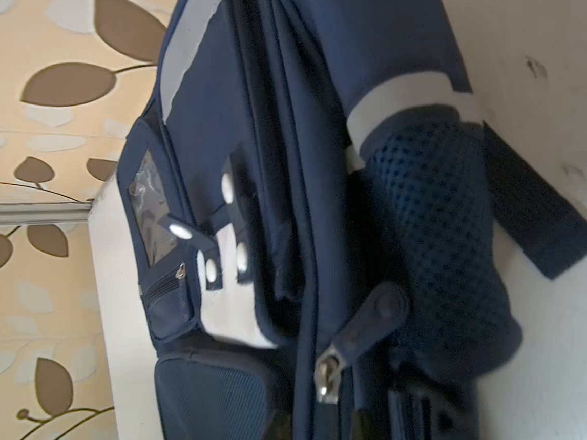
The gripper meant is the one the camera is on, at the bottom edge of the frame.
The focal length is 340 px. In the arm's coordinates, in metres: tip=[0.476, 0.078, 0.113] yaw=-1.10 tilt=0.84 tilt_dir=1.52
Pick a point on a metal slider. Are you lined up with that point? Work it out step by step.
Metal slider: pixel (326, 377)
Going straight down, the gripper lands at: (373, 394)
Gap right in the image ≈ -0.011 m
Gap up in the image ≈ 0.005 m
Image right, in the arm's axes = (cos(yaw), sin(yaw)) = (cos(-1.10), sin(-1.10)) = (0.454, -0.891)
Image up, in the arm's axes = (-sin(yaw), cos(yaw)) = (0.891, 0.454)
Move = gap right × image right + gap up × image up = -0.011 × (0.454, -0.891) + 0.005 × (0.891, 0.454) = (-0.001, 0.012) m
Goal = tip + move = (0.476, 0.078) + (-0.001, 0.012) = (0.475, 0.090) m
Distance to move = √((-0.001)² + 0.012²) = 0.012 m
Lined up (within 0.02 m)? 0.012 < 0.02, so yes
